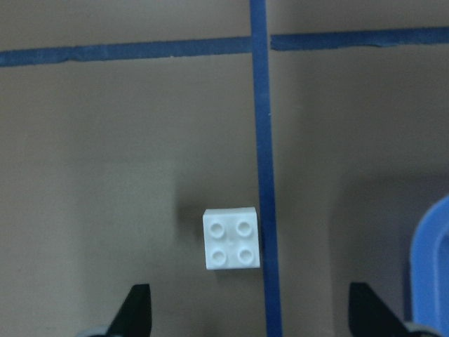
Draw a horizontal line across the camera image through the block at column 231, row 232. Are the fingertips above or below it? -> Below.
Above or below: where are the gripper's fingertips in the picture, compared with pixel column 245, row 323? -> Above.
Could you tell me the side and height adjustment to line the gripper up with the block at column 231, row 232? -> 1.0 cm left / 2.5 cm up.
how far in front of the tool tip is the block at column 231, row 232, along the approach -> 0.9 cm.
